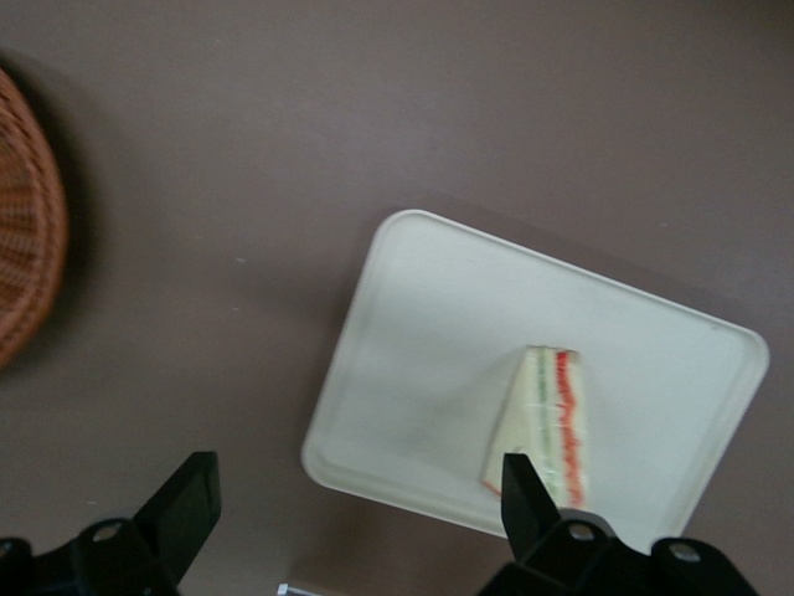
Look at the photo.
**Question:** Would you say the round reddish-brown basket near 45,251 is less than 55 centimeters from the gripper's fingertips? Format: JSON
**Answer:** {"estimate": true}

